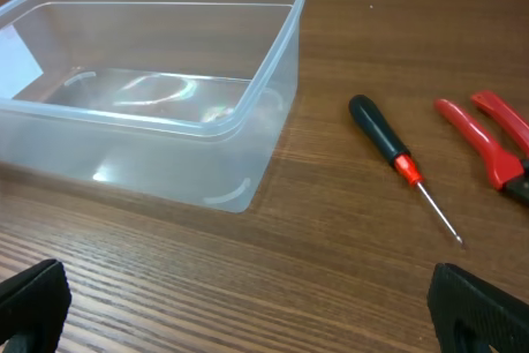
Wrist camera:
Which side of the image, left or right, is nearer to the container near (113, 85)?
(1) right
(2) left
(2)
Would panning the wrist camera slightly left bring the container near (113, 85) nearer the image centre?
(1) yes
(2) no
(1)
